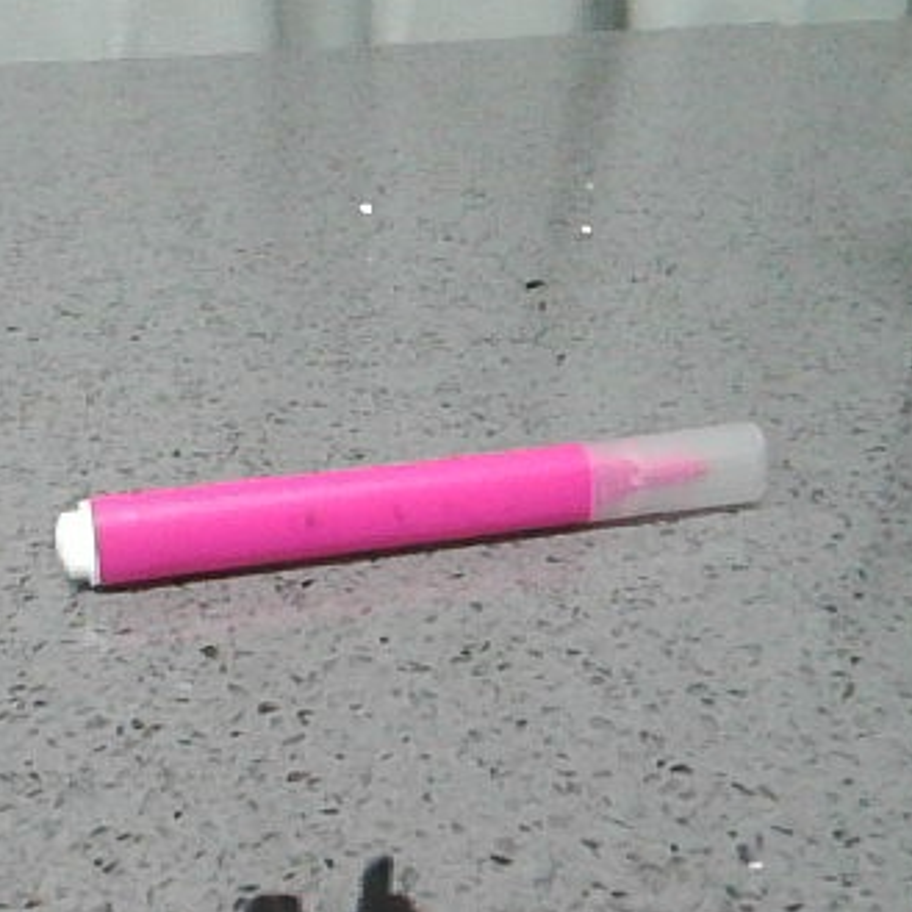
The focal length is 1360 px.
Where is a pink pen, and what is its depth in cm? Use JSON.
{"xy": [367, 508], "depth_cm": 24.3}
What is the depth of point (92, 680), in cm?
22.1
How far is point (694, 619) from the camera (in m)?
0.234
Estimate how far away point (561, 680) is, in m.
0.220
